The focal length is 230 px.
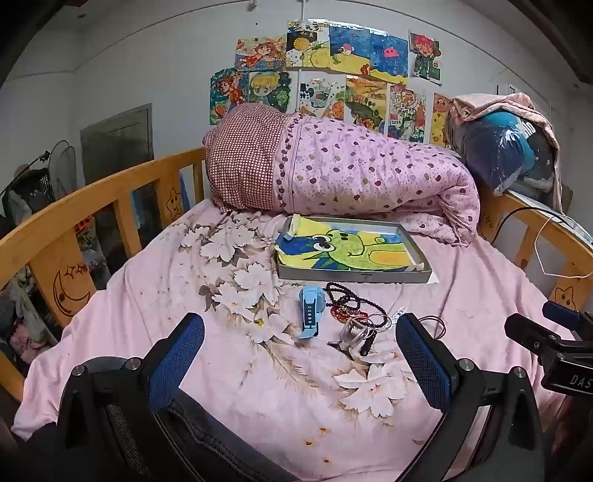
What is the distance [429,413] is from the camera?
0.206 metres

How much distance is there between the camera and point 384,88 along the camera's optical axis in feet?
3.419

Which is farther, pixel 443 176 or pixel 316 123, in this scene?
pixel 316 123

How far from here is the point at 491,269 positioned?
0.463 meters

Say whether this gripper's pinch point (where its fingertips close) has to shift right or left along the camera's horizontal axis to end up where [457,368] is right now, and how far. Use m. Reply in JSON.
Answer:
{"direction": "right", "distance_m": 0.058}

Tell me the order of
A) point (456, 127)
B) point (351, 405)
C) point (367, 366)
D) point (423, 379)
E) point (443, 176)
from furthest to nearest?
point (456, 127), point (443, 176), point (367, 366), point (351, 405), point (423, 379)

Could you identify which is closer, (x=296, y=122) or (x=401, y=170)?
(x=401, y=170)

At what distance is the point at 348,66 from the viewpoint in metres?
0.987

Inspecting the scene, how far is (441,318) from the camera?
357mm

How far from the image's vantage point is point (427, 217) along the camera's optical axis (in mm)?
660

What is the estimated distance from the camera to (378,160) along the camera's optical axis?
62.3 cm

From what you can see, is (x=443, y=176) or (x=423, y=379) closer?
(x=423, y=379)

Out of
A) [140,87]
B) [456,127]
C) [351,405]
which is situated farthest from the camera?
[140,87]

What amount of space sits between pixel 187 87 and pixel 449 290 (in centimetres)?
165.6

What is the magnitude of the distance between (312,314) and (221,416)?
20.3 cm

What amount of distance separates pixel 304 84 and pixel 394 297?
1239 millimetres

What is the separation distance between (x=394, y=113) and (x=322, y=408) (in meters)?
1.468

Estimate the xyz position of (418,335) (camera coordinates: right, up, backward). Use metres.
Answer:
(0.052, -0.037, -0.083)

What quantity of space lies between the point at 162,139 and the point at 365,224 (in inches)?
56.00

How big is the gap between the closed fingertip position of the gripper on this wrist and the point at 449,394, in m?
0.095

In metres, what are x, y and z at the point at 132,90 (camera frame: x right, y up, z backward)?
(-1.201, 1.157, -1.008)

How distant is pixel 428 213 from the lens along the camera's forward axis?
2.212 feet

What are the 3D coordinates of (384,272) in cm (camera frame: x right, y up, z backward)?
(18.1, -4.6, -45.0)

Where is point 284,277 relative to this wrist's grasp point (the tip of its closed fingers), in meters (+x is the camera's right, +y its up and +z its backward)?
(-0.028, -0.021, -0.338)

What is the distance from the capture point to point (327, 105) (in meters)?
1.128

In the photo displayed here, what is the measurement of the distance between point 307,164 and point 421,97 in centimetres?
109.7

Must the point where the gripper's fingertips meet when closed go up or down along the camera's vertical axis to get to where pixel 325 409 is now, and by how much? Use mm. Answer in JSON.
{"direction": "down", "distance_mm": 163}
